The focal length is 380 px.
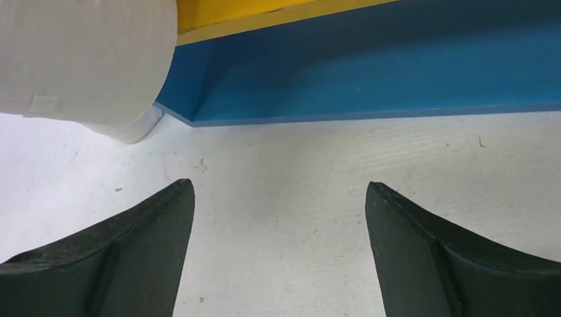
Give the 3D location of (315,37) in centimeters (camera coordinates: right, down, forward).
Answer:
(3.3, -11.6, 35.4)

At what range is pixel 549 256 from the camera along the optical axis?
0.216 metres

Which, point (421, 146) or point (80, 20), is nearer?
point (80, 20)

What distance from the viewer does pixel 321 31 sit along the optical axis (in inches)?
13.89

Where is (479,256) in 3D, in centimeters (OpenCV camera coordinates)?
(4.0, 2.0, 7.5)

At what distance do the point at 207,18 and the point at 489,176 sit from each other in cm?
20.7

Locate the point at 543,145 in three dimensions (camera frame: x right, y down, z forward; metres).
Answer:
(0.168, -0.008, 0.235)

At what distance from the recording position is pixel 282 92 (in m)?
0.352

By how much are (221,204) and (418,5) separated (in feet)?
0.811

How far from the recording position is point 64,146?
1.779 feet

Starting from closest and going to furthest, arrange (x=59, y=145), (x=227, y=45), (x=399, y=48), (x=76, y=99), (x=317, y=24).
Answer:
1. (x=76, y=99)
2. (x=399, y=48)
3. (x=317, y=24)
4. (x=227, y=45)
5. (x=59, y=145)

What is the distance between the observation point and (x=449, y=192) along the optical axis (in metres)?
0.256

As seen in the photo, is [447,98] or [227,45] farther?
[227,45]

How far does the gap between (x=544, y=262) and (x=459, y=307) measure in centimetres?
2.1

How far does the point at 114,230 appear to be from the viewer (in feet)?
0.307

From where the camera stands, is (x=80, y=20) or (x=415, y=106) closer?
(x=80, y=20)

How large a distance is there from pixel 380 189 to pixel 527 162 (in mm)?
161

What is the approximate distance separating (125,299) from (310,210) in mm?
226

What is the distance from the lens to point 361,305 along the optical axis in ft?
0.860

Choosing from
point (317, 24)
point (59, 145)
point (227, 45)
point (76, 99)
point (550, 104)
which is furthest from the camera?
point (59, 145)

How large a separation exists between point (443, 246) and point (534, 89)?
215 millimetres

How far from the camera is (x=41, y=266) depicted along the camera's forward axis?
0.223 feet

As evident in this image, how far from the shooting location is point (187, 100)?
0.394 metres
